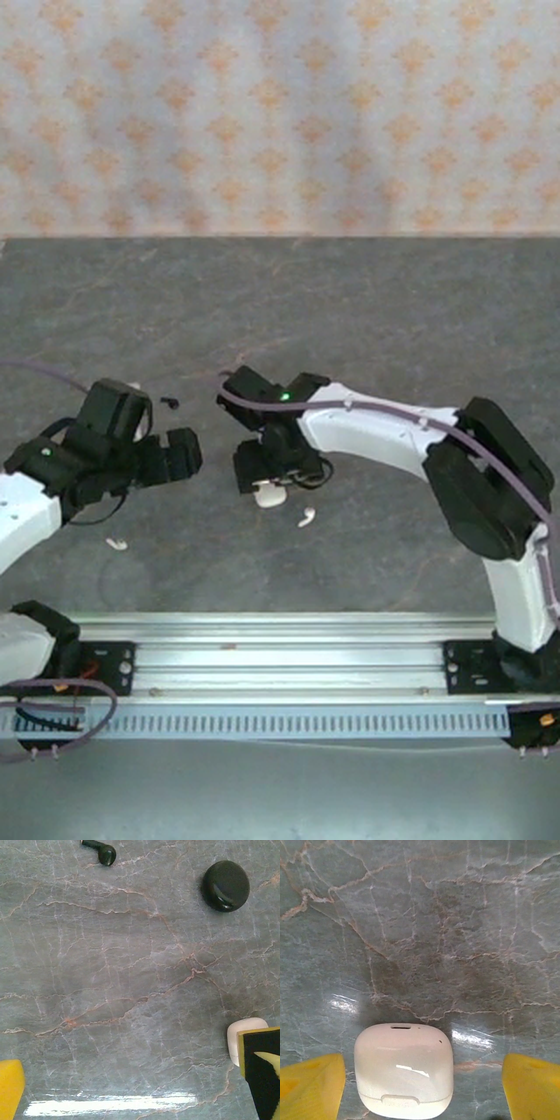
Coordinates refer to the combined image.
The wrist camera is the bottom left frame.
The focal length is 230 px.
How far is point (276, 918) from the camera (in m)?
0.256
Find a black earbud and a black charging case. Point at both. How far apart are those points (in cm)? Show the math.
Black earbud: at (100, 850), depth ~ 19.6 cm
Black charging case: at (226, 886), depth ~ 21.5 cm
Offset across the image ~ 11.8 cm
Depth offset = 21.5 - 19.6 = 1.9 cm
Total distance = sqrt(offset across the image**2 + depth offset**2) = sqrt(11.8**2 + 1.9**2) = 12.0 cm
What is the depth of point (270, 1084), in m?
0.084
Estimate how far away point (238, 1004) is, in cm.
23.6
